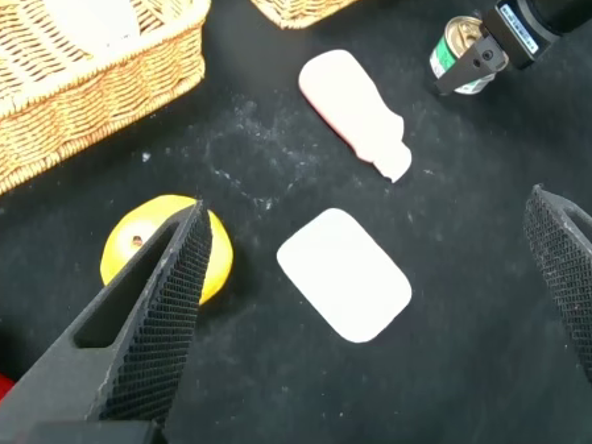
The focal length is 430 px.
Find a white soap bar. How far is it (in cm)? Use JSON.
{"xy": [339, 269], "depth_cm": 29.1}
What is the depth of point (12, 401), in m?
0.07
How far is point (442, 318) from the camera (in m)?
0.31
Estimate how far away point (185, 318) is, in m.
0.10
